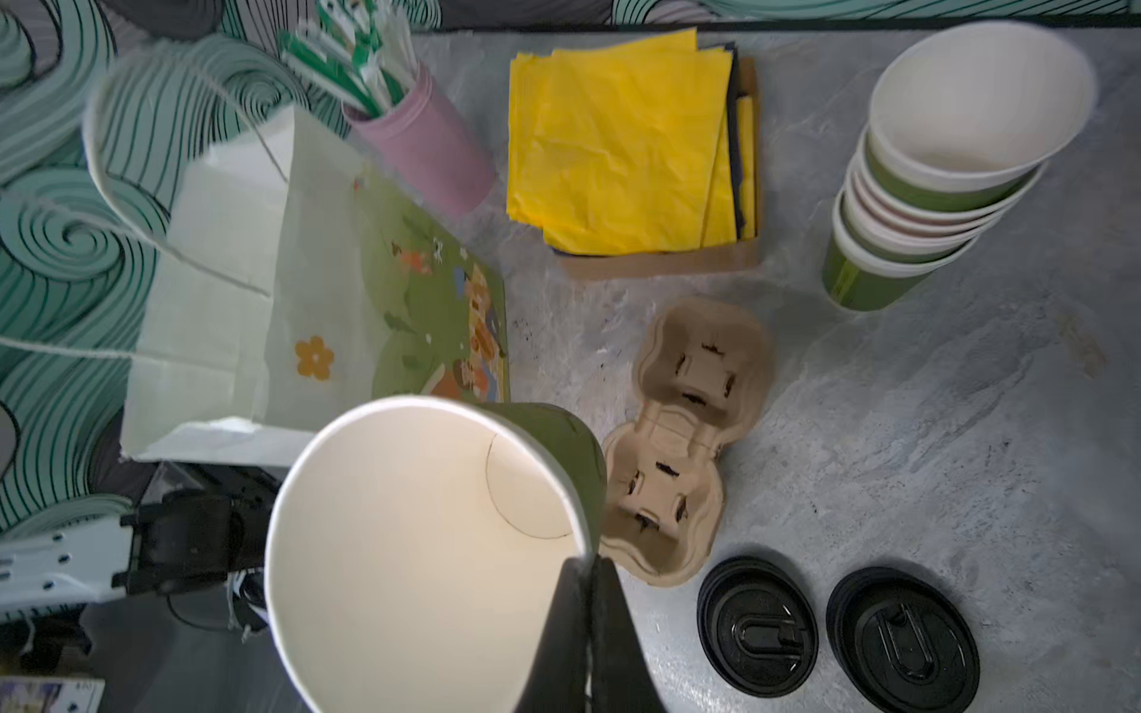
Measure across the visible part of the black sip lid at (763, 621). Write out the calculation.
Physical size ≈ 8.9 cm
Opposite edges: (709, 660), (802, 594)
Size in the image = √((802 − 709)² + (660 − 594)²) = 114 px
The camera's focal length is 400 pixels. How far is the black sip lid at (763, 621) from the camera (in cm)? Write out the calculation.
Depth = focal length × physical size ÷ size in the image = 400 × 8.9 ÷ 114 = 31.2 cm
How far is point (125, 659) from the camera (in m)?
0.53
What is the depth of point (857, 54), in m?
0.45
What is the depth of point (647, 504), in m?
0.36
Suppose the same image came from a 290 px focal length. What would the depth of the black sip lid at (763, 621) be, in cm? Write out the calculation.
Depth = focal length × physical size ÷ size in the image = 290 × 8.9 ÷ 114 = 22.6 cm
